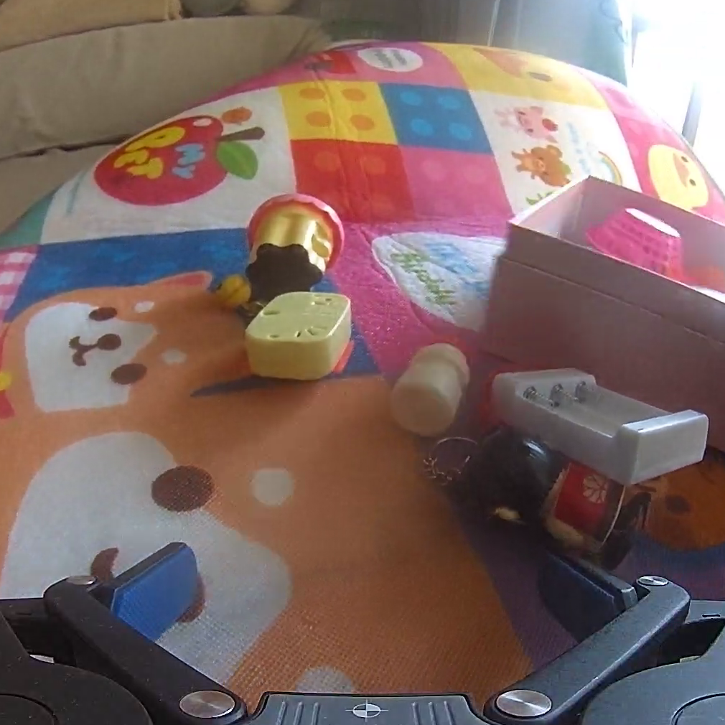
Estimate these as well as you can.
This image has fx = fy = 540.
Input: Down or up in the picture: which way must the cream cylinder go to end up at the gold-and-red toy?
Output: up
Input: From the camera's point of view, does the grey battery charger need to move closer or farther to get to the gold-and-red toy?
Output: farther
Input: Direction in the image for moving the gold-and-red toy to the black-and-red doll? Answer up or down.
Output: down
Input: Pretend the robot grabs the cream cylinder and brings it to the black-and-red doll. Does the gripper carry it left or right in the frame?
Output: right
